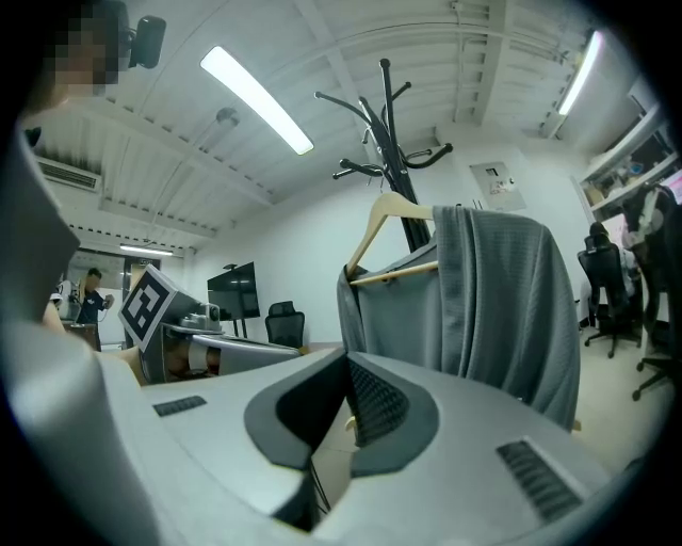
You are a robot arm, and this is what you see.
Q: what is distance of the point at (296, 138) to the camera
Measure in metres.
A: 1.135 m
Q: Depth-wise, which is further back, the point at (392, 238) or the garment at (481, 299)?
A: the point at (392, 238)
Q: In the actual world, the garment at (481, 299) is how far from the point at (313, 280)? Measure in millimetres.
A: 1848 mm
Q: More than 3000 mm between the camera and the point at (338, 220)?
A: nope
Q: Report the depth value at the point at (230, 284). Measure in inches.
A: 80.0 in
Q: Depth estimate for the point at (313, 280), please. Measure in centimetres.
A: 191.5 cm
